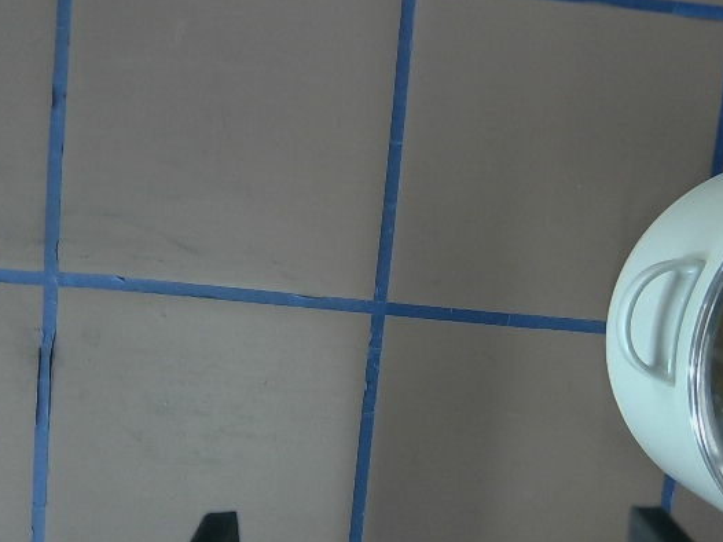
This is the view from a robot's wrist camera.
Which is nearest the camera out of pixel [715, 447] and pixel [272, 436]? Pixel [715, 447]
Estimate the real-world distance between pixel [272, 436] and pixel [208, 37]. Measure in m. Approximately 0.291 m
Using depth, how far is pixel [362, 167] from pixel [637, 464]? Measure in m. Approximately 0.309 m
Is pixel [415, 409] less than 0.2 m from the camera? No
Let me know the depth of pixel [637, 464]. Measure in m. Approximately 0.480 m
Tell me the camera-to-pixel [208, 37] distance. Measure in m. Approximately 0.454 m
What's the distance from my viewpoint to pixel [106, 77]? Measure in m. Approximately 0.456 m
